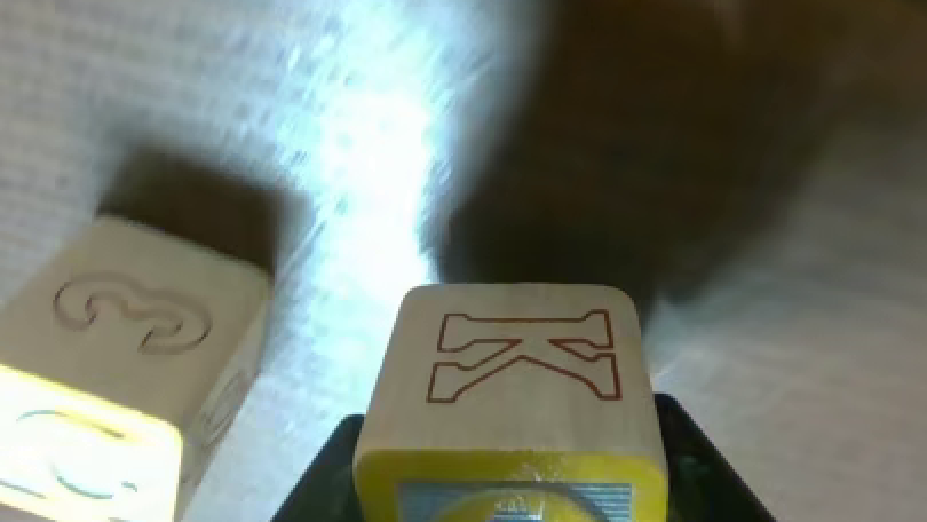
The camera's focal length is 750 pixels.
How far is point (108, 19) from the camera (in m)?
0.10
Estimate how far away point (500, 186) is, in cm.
9.9
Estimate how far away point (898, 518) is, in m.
0.12
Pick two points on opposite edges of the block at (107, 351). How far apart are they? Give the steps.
Actual size ~ 4.2 cm
Opposite edges: (49, 517), (151, 231)
Size in pixels = sqrt((151 - 49)**2 + (517 - 231)**2) = 304 px
